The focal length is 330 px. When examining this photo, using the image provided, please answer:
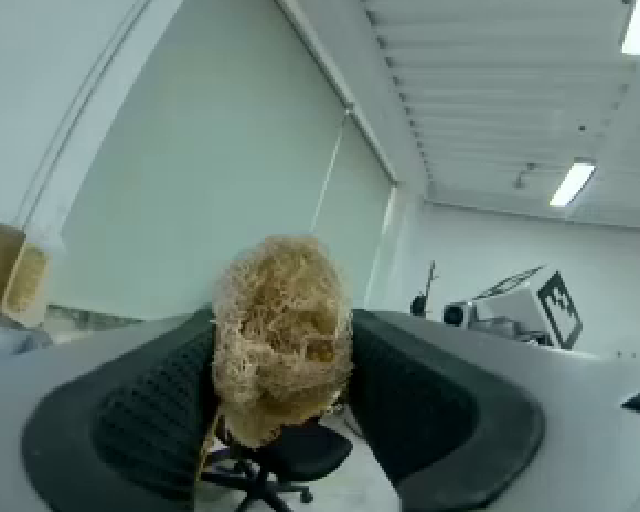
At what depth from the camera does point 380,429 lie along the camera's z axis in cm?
10.7

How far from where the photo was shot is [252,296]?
0.108m

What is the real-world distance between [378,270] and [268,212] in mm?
2321

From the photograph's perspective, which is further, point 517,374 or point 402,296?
point 402,296

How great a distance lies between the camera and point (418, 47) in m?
2.194

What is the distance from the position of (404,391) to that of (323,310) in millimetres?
35

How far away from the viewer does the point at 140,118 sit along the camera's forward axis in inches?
43.66

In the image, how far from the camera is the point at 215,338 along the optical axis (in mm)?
105

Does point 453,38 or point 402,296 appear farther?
point 402,296

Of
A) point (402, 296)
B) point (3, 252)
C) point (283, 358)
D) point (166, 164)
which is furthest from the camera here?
point (402, 296)

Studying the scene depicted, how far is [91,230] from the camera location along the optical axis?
1.075 metres

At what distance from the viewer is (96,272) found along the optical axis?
3.727ft

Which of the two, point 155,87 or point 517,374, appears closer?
point 517,374

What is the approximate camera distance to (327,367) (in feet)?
0.359

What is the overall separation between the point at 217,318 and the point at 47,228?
33.65 inches

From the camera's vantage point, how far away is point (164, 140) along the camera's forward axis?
1245 millimetres

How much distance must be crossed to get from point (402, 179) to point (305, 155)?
2231 mm

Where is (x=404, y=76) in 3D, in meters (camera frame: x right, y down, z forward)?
(0.786, -1.521, 2.589)

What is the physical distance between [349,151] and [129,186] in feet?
6.977

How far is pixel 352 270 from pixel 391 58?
2.039 metres

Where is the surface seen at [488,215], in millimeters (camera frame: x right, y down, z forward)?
(2257, -451, 4300)

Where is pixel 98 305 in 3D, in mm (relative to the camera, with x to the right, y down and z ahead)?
(-846, 239, 1179)

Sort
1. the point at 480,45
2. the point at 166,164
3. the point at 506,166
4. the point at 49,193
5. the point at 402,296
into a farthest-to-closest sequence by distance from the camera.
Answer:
the point at 402,296 > the point at 506,166 > the point at 480,45 > the point at 166,164 > the point at 49,193
